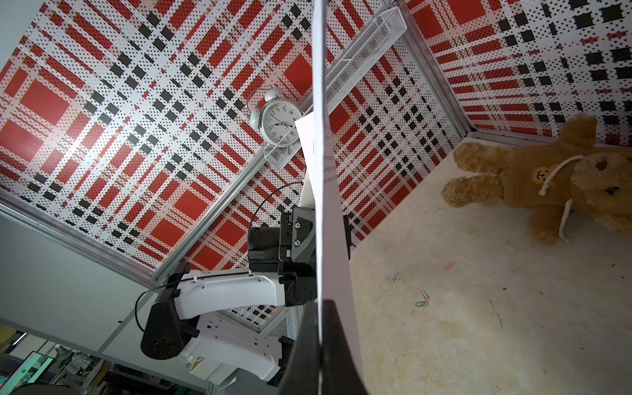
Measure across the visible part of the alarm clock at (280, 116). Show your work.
Physical size ≈ 10.9 cm
Opposite edges: (262, 136), (293, 103)
Apparent size = √((293 - 262)² + (136 - 103)²) = 45 px
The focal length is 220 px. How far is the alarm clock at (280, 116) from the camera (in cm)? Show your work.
Distance from the camera = focal length × physical size / apparent size = 220 × 10.9 / 45 = 53.3 cm
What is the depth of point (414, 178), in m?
0.790
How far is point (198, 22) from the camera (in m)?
0.523
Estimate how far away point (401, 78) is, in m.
0.666
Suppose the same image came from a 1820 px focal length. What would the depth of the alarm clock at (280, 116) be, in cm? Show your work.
Distance from the camera = focal length × physical size / apparent size = 1820 × 10.9 / 45 = 440.8 cm
